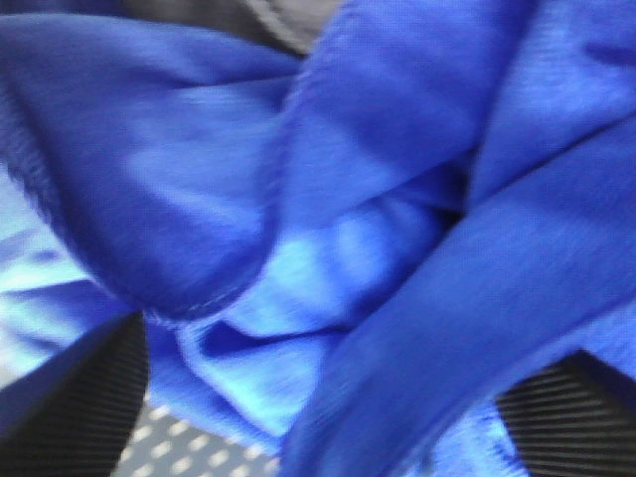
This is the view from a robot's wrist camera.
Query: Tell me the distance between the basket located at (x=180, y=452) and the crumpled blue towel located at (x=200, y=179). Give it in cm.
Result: They're about 12.3 centimetres apart.
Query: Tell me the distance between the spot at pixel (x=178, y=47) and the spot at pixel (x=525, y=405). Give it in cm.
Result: They're about 12.3 centimetres apart.
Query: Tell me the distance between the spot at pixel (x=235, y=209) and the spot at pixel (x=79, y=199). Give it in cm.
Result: They're about 4.1 centimetres apart.
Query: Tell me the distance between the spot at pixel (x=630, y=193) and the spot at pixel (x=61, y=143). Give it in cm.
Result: They're about 13.5 centimetres apart.
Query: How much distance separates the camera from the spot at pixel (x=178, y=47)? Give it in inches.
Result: Approximately 5.4 inches.
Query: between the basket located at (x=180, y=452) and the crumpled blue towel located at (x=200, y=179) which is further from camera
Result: The more distant is the basket.
